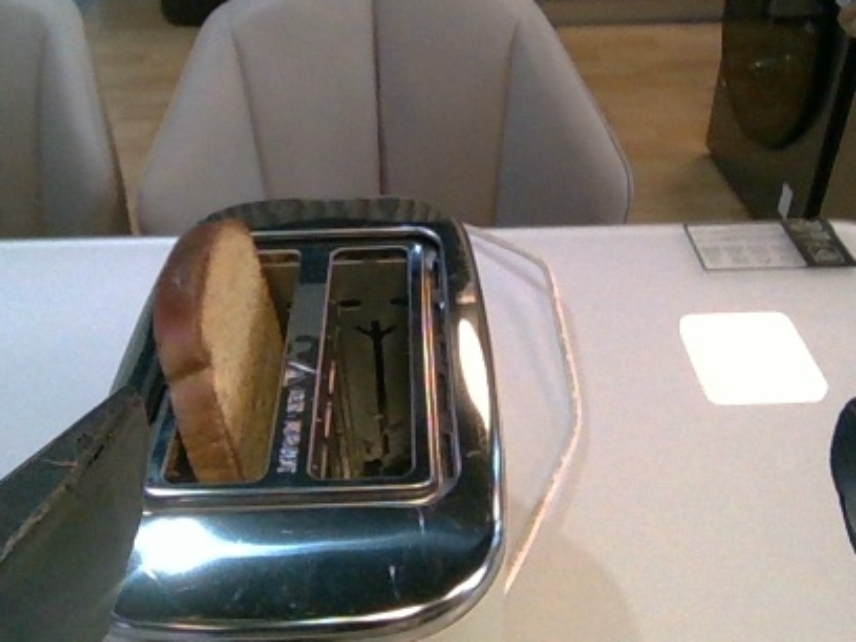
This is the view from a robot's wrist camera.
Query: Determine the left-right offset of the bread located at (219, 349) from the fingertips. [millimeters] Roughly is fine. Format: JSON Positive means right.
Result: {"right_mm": -83}
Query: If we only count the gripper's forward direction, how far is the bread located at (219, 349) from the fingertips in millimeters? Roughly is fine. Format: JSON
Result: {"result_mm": 172}
